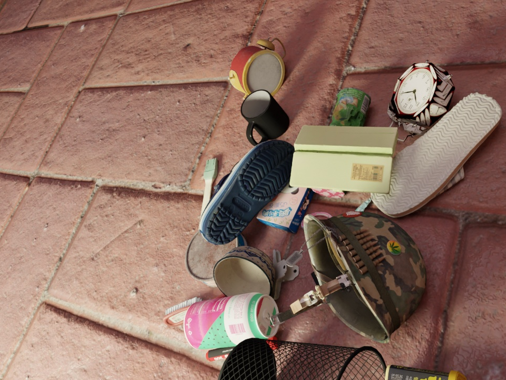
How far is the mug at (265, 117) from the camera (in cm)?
108.2
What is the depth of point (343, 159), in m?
0.859
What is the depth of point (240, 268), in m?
0.879
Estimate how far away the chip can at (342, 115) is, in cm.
96.5
